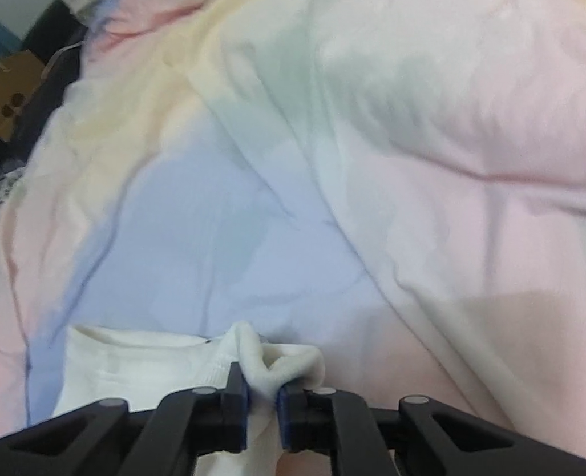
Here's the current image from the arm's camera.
### In three-dimensional space, how far apart are the pastel duvet located at [421, 146] and point [305, 210]?
I get 0.071 m.

### How much distance lies between point [195, 219] and point [560, 432], point to point?
approx 0.232 m

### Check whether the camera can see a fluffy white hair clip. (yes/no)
no

